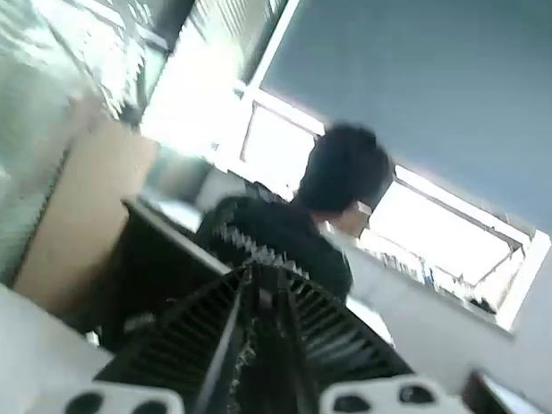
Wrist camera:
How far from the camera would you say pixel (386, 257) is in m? 2.23 metres.
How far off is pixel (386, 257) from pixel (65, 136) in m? 1.69 metres.
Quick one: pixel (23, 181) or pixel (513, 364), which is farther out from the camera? Pixel (513, 364).
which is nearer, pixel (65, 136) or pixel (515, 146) Pixel (65, 136).
